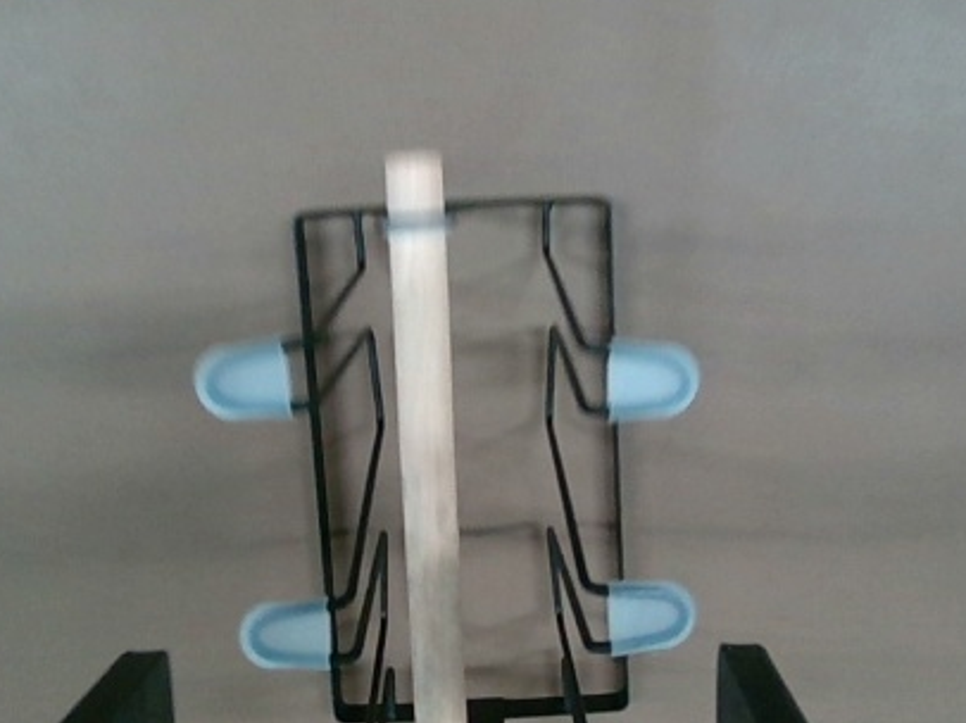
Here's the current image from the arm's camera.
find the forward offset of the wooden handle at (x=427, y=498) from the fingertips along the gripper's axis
Estimated 0.069 metres.

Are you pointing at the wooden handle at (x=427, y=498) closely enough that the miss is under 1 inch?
yes

